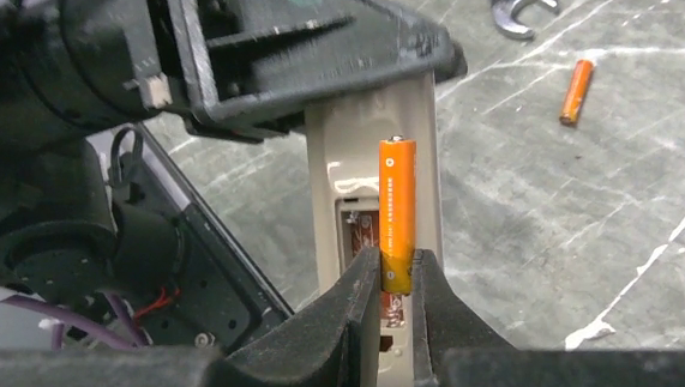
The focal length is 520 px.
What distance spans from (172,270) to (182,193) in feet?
0.23

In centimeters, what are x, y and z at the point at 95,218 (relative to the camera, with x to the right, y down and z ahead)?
(-13.3, 1.4, 30.4)

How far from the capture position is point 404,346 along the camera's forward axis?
0.622ft

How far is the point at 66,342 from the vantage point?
0.43 meters

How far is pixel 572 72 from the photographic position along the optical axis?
0.33 meters

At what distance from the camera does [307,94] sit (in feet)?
0.58

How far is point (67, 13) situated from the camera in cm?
20.7

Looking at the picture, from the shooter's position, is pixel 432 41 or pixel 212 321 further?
pixel 212 321

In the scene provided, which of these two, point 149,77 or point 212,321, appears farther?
point 212,321

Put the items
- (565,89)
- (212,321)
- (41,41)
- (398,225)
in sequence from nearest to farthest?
(398,225), (41,41), (565,89), (212,321)

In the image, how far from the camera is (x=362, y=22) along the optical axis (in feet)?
0.58

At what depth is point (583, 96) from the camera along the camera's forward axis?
0.32m

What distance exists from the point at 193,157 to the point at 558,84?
0.29 metres

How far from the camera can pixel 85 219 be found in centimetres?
29.8

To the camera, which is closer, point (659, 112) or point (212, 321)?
point (659, 112)

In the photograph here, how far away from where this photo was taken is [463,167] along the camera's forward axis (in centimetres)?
34.2

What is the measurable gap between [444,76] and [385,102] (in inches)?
1.06

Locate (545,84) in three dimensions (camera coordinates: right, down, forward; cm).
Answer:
(13.6, -7.4, 33.4)

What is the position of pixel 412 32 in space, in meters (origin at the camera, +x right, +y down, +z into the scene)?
(0.023, -0.053, 0.171)

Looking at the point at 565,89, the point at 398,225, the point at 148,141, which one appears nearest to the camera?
the point at 398,225

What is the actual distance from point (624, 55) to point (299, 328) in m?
0.32

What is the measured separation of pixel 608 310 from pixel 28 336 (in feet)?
1.44

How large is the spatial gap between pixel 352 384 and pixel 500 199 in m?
0.26
